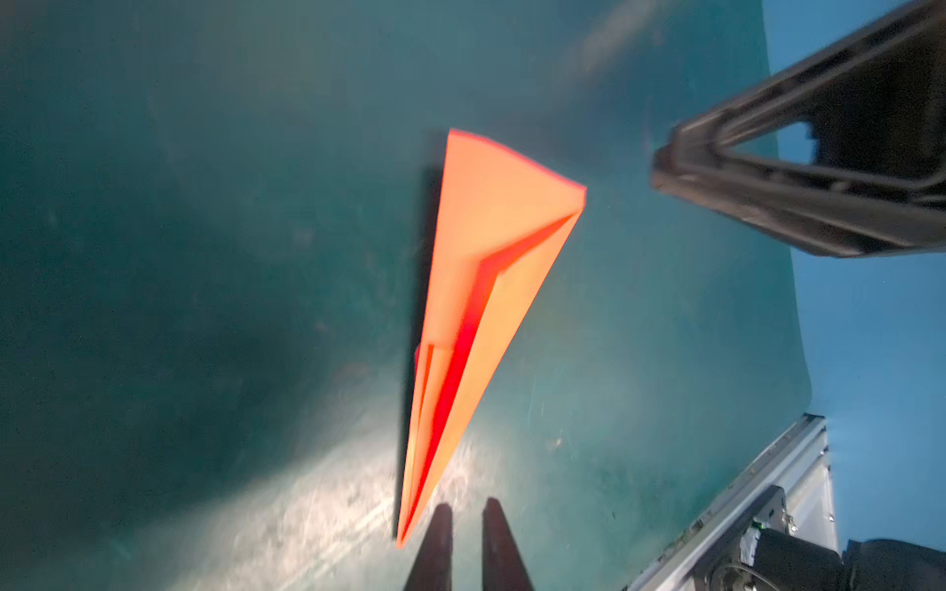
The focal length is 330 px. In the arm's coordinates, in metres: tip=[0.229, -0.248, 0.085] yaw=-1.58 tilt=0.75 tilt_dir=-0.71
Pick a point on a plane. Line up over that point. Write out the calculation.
Plane: at (487, 256)
Where the gripper would land: (380, 425)
Error right in the image ≈ 0.048 m
Error up in the image ≈ 0.079 m
Image right, in the arm's axes = (cos(yaw), sin(yaw)) = (cos(-1.58), sin(-1.58)) = (-0.009, -1.000)
Image up, in the arm's axes = (-sin(yaw), cos(yaw)) = (1.000, -0.009)
Move = error right · image right + error up · image up = 0.048 · (-0.009, -1.000) + 0.079 · (1.000, -0.009) = (0.079, -0.049) m
Goal = tip + move = (0.229, -0.248) + (0.079, -0.049) = (0.308, -0.297) m
Distance to move = √(0.079² + (-0.049)²) = 0.093 m
Lined up before the move (within 0.02 m)? 0.093 ≥ 0.02, so no
